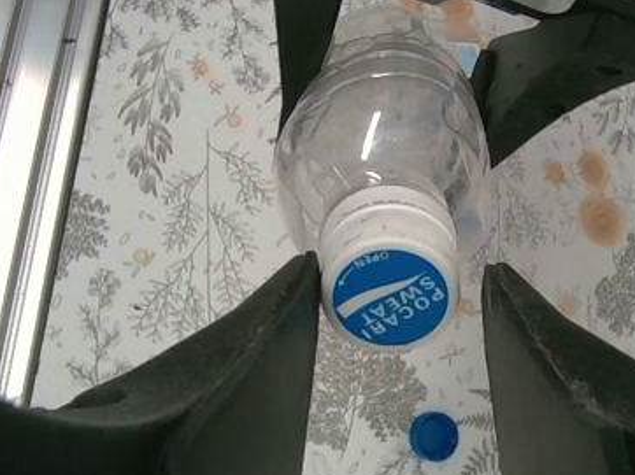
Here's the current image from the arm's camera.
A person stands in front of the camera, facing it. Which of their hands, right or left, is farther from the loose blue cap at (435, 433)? Right.
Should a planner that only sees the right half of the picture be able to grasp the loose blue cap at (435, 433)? Yes.
